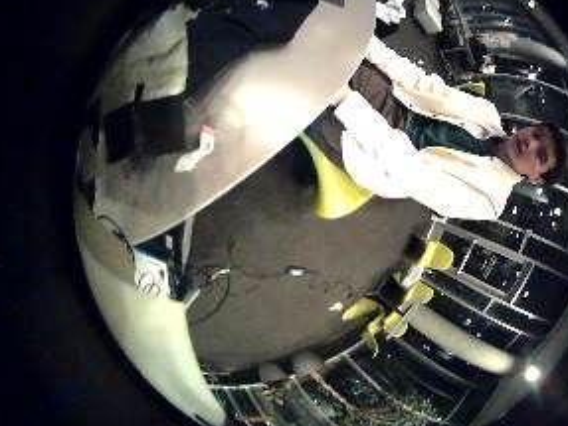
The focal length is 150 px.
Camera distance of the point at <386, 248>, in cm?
Around 165.5 cm
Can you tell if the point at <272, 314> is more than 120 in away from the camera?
Nope
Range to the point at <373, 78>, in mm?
Around 312 mm
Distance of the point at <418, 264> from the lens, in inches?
Around 62.7 in
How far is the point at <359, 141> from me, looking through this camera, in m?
Around 0.316 m
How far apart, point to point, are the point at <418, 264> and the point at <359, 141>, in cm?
Around 241.7 cm
